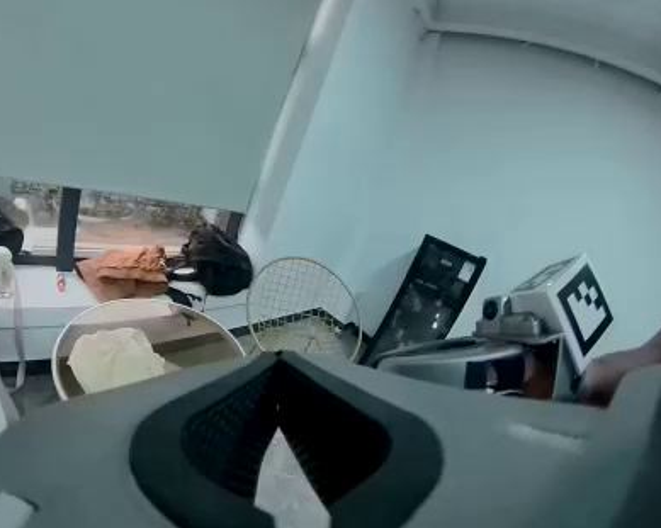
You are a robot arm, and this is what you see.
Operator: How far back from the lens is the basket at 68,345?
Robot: 1.7 ft
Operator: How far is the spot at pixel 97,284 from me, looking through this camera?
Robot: 2.6 ft
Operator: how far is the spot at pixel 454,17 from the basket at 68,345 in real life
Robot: 10.4 ft
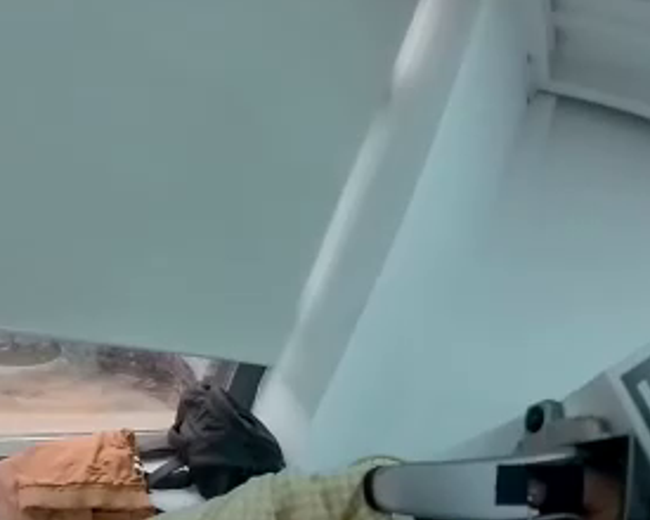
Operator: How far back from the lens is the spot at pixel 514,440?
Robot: 5.4 ft
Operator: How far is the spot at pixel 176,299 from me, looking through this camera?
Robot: 2.6 ft
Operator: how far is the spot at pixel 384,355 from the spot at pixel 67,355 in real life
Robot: 3.7 ft
